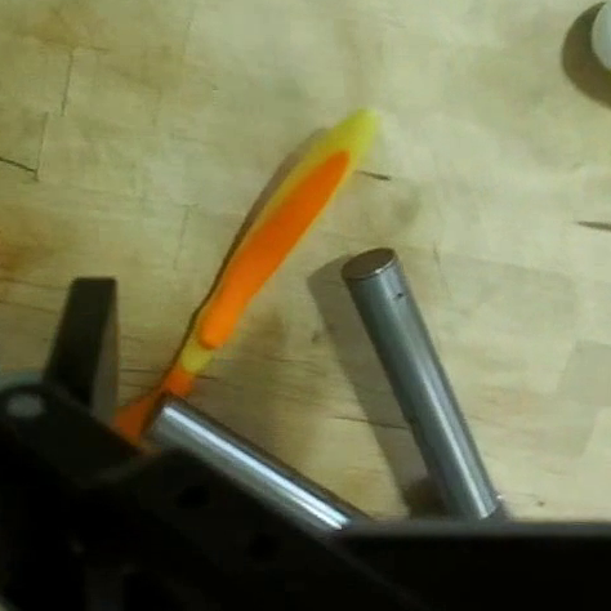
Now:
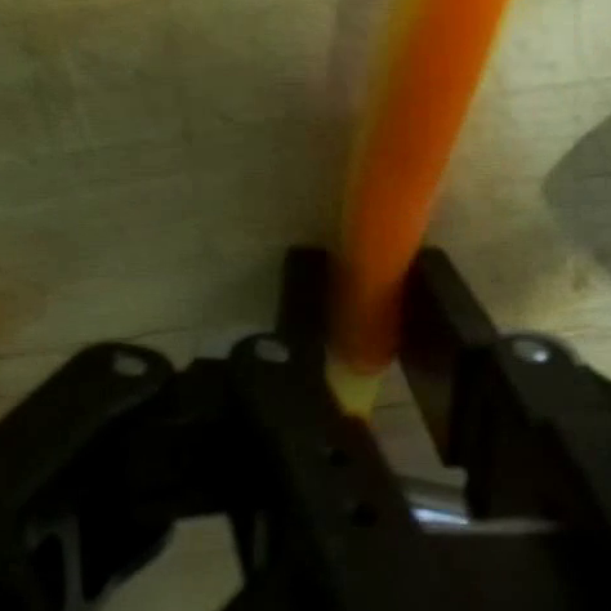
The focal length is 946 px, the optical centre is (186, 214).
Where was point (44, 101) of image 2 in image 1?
[84, 161]
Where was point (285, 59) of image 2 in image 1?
[200, 178]
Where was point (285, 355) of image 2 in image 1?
on the gripper
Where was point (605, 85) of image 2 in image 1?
[346, 240]
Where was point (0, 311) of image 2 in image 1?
[25, 256]
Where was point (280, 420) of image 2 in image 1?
on the gripper
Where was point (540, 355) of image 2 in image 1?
on the gripper
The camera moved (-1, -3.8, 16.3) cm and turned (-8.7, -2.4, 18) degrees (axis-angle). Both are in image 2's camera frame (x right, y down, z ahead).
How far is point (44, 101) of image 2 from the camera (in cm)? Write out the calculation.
In image 1: (84, 161)
Lens distortion: small
Corrected for the turn = (84, 161) rotated by (8.7, 2.4, -18) degrees = (88, 46)
Parallax in y = 46 − 101 = -55 px
Pixels from centre = 46 − 214 = -168 px
Depth = (focal length × move down − pixels from centre × move ahead) ÷ parallax = (946 × (-3.8) − (-168) × 16.3) ÷ (-55) = (-3594.8 − (-2738.4)) ÷ (-55) = -856.4 ÷ (-55) = 15.6 cm
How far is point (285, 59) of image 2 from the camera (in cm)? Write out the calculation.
In image 1: (200, 178)
Lens distortion: small
Corrected for the turn = (200, 178) rotated by (8.7, 2.4, -18) degrees = (205, 26)
Parallax in x = 205 − 285 = -80 px
Pixels from centre = 205 − 186 = 19 px
Depth = (focal length × move right − pixels from centre × move ahead) ÷ parallax = (946 × (-1) − 19 × 16.3) ÷ (-80) = (-946 − 309.7) ÷ (-80) = -1255.7 ÷ (-80) = 15.7 cm
